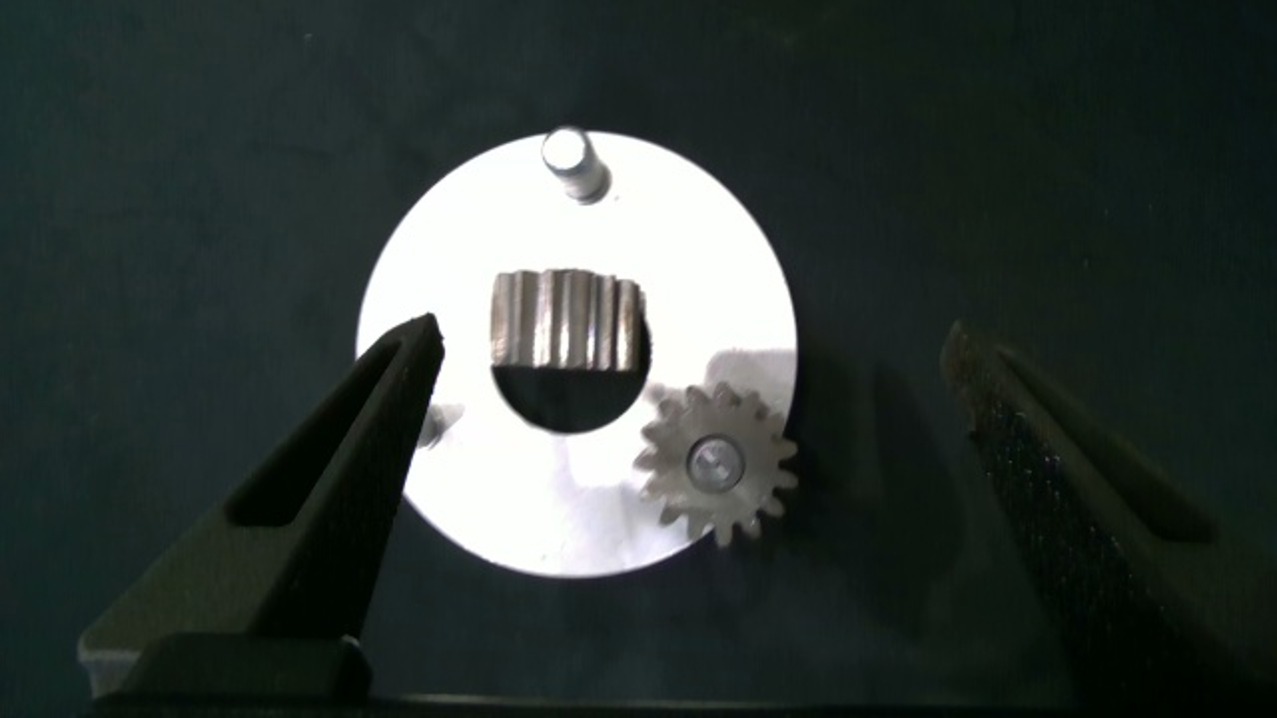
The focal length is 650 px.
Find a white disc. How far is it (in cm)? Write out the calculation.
Position in the image: (525, 489)
Edges: (436, 527), (704, 172)
Size in the image = sqrt((704 - 436)^2 + (527 - 172)^2) = 445 px
True size ≈ 13.5 cm
Depth = focal length * true size / size in the image = 650 * 13.5 / 445 = 19.7 cm
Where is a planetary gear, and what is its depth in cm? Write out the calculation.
Position in the image: (715, 451)
Edges: (686, 527), (749, 393)
Size in the image = sqrt((749 - 686)^2 + (527 - 393)^2) = 148 px
True size ≈ 3.7 cm
Depth = focal length * true size / size in the image = 650 * 3.7 / 148 = 16.2 cm
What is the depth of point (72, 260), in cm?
22.2
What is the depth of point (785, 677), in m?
0.195
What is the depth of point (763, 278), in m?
0.191
